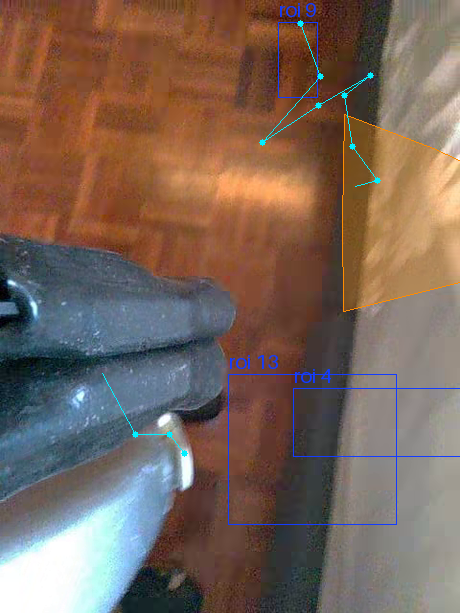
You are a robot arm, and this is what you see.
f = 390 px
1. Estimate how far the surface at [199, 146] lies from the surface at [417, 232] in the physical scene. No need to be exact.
Around 54cm
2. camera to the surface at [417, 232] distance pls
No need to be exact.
Around 30cm
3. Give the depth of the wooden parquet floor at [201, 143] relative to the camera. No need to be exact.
Around 73cm
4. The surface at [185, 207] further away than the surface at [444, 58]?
Yep
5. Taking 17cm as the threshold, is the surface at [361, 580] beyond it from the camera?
Yep
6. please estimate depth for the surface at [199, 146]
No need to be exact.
Around 73cm
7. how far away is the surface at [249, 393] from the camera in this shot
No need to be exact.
Around 66cm
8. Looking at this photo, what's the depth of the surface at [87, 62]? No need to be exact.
Around 77cm
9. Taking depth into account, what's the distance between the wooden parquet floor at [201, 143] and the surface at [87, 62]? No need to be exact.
Around 30cm
